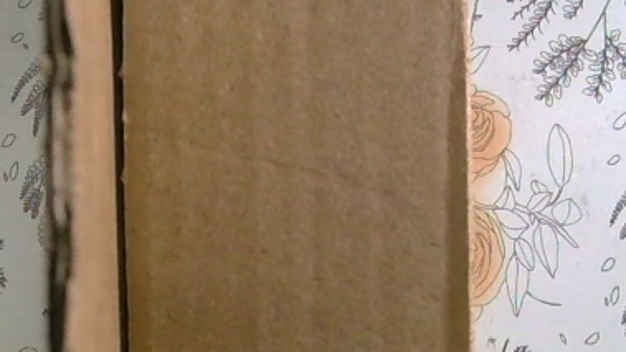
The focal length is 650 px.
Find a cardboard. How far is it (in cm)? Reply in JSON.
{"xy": [296, 20], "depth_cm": 6.7}
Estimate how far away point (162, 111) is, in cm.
6.6
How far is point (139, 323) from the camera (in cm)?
6.6
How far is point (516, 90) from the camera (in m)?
0.213
